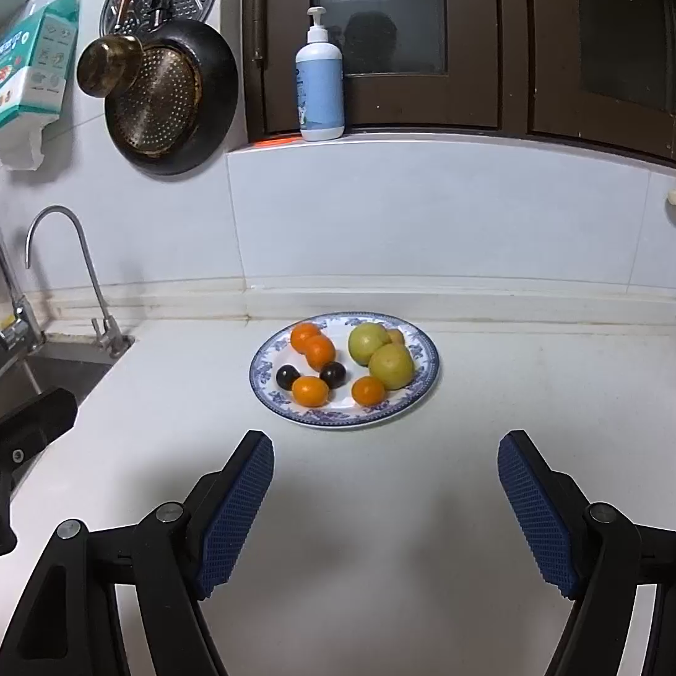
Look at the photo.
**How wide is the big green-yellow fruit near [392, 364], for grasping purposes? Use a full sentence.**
The physical width of the big green-yellow fruit near [392, 364] comes out to 0.05m.

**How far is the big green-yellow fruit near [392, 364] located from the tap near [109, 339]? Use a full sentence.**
Taking depth into account, the big green-yellow fruit near [392, 364] and the tap near [109, 339] are 0.44m apart.

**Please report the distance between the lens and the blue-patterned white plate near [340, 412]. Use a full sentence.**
The estimated depth of the blue-patterned white plate near [340, 412] from the camera is 0.37m.

